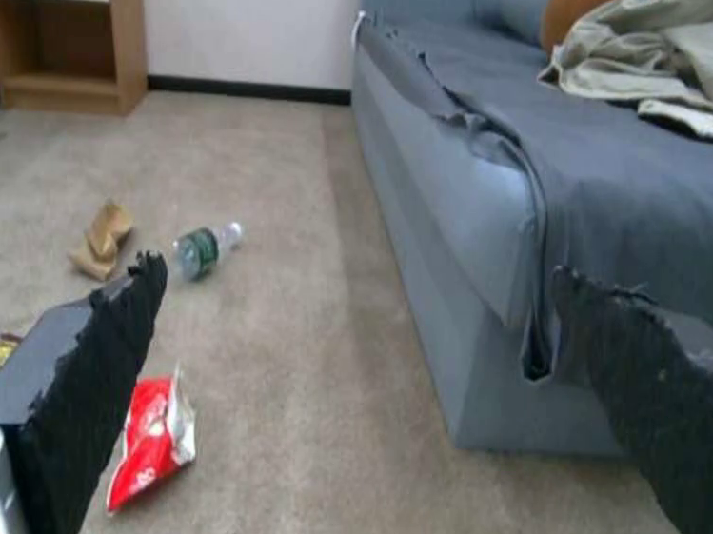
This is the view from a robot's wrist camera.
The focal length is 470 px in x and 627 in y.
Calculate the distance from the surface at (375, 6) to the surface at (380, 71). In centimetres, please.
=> I get 59.6 cm.
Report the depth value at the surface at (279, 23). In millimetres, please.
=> Its depth is about 1813 mm.
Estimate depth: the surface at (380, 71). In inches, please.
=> Looks like 45.0 in.
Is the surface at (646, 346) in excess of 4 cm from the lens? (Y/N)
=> Y.
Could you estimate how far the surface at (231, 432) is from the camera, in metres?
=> I'd say 0.609 m.
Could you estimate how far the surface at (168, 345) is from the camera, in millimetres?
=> Maybe 721 mm.
